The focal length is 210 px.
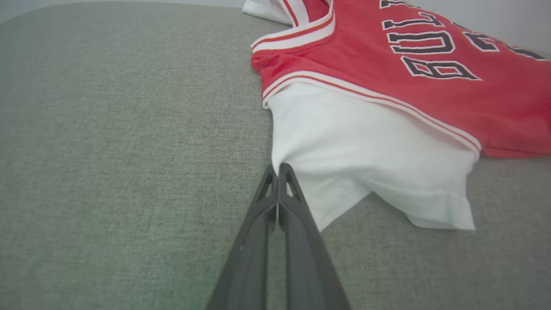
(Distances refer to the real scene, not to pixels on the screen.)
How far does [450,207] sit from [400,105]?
0.250 feet

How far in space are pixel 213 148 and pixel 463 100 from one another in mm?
206

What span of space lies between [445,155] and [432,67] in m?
0.111

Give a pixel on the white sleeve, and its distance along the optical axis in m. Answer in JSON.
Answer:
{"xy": [365, 163], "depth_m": 0.124}

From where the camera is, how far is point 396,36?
0.206 metres

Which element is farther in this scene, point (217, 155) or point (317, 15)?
point (317, 15)

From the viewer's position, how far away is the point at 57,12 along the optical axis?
23.9cm

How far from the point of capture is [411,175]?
120 millimetres

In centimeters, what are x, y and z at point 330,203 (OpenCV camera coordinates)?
(3.4, 2.3, 12.7)

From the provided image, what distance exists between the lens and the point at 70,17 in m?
0.232

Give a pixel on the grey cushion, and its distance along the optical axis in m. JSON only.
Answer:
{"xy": [107, 151], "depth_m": 0.129}

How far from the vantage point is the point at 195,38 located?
0.211m

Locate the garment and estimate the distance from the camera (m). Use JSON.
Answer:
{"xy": [430, 99], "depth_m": 0.168}

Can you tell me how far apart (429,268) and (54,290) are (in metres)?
0.195

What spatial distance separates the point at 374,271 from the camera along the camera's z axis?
0.361 feet

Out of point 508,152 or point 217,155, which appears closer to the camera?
point 217,155

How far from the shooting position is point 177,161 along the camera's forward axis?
0.130m

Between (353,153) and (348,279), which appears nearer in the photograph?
(348,279)

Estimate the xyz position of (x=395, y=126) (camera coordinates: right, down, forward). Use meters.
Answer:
(0.083, -0.027, 0.144)

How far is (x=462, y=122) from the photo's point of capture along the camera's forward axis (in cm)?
15.3
